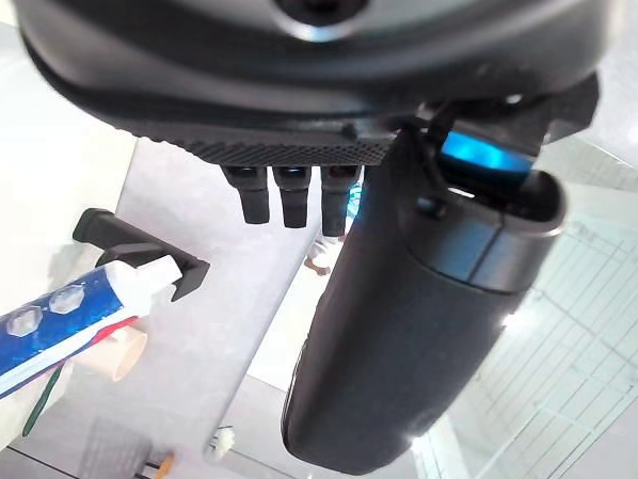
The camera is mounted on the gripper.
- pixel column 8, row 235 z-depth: 37.8 centimetres
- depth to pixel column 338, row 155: 8.2 centimetres
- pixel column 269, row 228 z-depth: 47.8 centimetres
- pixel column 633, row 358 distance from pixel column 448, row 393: 69.5 centimetres
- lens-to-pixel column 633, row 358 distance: 51.7 centimetres
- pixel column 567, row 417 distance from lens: 56.7 centimetres
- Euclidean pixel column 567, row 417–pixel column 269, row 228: 62.4 centimetres
